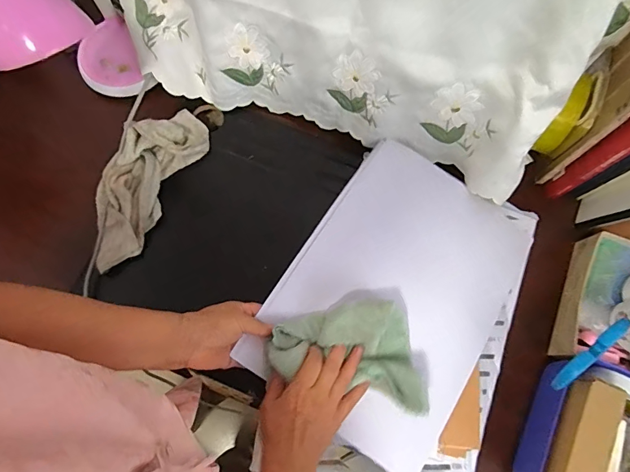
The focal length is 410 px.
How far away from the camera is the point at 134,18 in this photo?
2.040 ft

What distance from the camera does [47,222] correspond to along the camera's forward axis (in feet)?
2.093

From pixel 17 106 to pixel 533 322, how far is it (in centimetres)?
86.4

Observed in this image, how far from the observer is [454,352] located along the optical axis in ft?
1.733

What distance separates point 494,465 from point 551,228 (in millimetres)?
345

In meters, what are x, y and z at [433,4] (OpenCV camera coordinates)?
(0.138, -0.268, 0.473)

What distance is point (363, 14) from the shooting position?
0.502 meters

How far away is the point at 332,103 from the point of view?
0.597 meters

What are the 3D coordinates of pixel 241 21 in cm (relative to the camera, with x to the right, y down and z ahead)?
(-9.9, -28.9, 54.9)

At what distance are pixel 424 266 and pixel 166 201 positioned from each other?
0.384m

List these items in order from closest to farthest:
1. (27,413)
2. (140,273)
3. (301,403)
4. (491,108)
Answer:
1. (27,413)
2. (301,403)
3. (491,108)
4. (140,273)

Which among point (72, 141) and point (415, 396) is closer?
point (415, 396)

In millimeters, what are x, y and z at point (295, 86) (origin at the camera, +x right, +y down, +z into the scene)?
(-29, -221, 601)

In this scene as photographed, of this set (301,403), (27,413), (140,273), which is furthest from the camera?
(140,273)

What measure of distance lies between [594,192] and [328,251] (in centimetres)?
40.3

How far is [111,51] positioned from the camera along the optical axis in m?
0.638

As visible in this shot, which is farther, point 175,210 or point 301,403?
point 175,210

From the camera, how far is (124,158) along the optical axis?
23.19 inches

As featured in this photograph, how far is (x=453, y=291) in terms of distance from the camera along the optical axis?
566 millimetres

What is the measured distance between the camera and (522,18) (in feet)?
1.480

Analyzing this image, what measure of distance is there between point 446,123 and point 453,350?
30.4 cm

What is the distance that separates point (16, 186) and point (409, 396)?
0.665m

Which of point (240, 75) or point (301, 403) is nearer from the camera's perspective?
point (301, 403)
